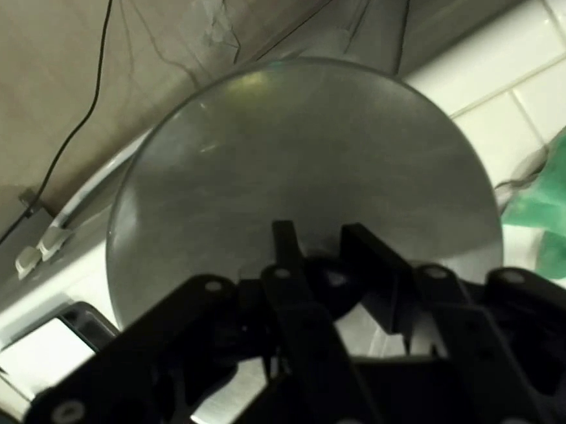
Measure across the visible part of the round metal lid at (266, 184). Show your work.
True span ≈ 13.0 cm
Opposite edges: (114, 204), (477, 158)
Apparent span = sqrt((477 - 114)^2 + (204 - 158)^2) = 366 px
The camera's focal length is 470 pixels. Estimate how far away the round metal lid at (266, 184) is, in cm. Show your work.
Distance from the camera = focal length * true span / apparent span = 470 * 13.0 / 366 = 16.7 cm
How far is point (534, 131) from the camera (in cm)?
35.0
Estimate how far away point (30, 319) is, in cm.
67.4
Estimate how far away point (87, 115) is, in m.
1.725
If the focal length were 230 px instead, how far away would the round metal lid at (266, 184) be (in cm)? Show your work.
Distance from the camera = focal length * true span / apparent span = 230 * 13.0 / 366 = 8.2 cm
